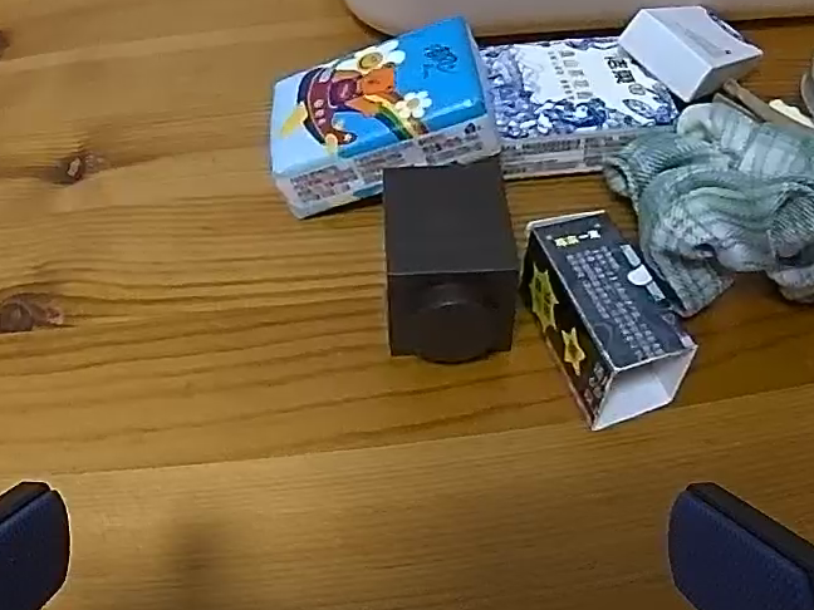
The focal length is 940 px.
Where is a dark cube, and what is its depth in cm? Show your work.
Location: (450, 262)
Edge pixels: (448, 164), (456, 363)
Span in the image = sqrt((456 - 448)^2 + (363 - 164)^2) = 199 px
Actual span: about 5.2 cm
Depth = focal length * actual span / span in the image = 940 * 5.2 / 199 = 24.6 cm
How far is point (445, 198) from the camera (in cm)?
23.9
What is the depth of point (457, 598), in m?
0.20
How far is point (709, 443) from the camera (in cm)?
22.1
